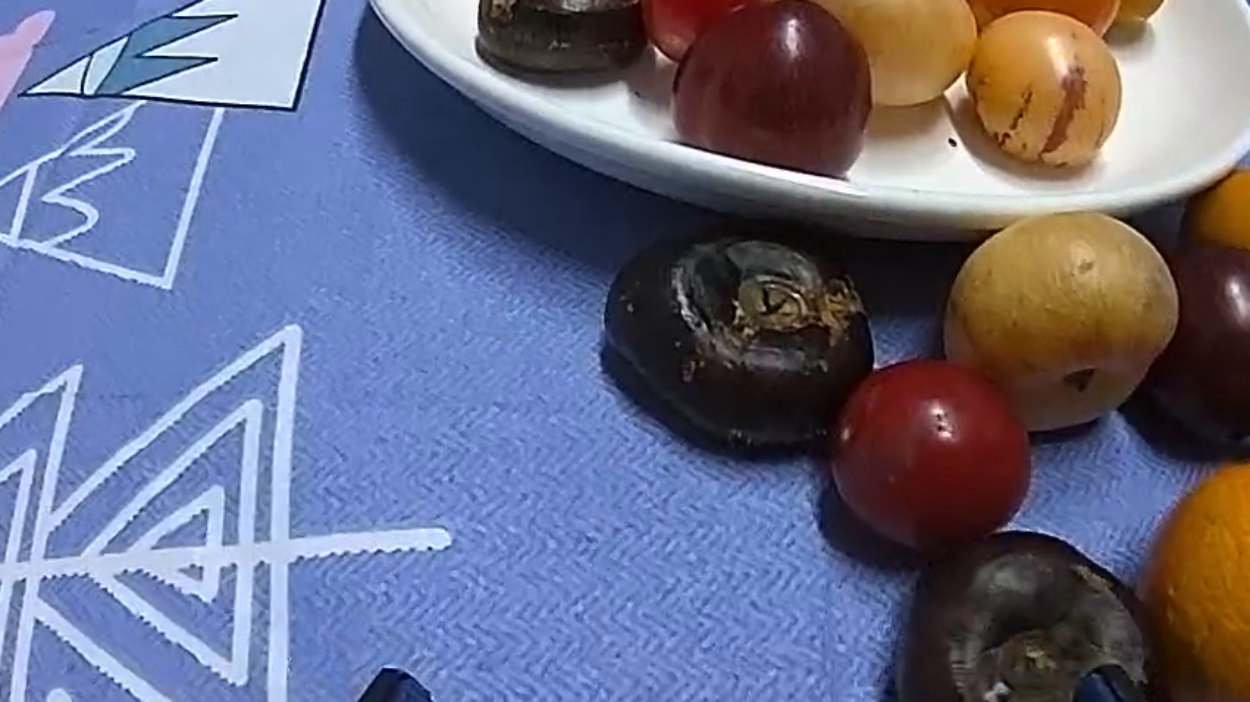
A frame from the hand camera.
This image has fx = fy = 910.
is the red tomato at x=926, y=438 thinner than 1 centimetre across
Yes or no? No.
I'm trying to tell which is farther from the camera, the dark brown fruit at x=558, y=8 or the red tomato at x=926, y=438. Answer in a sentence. For the dark brown fruit at x=558, y=8 versus the red tomato at x=926, y=438, the deeper object is the dark brown fruit.
